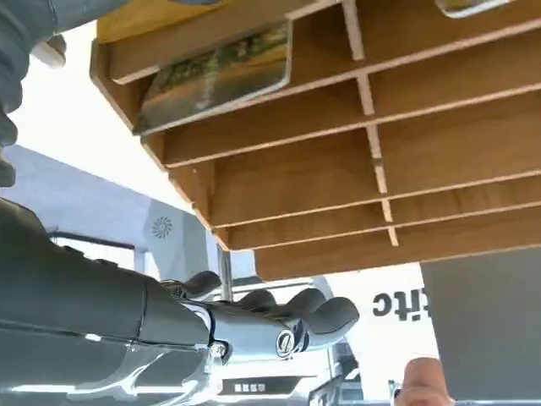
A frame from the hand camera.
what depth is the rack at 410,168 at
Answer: approx. 19.0cm
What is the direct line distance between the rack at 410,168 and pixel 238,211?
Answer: approx. 9.6cm
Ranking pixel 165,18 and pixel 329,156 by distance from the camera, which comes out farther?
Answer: pixel 329,156
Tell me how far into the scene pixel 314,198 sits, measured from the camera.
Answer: approx. 20.1cm
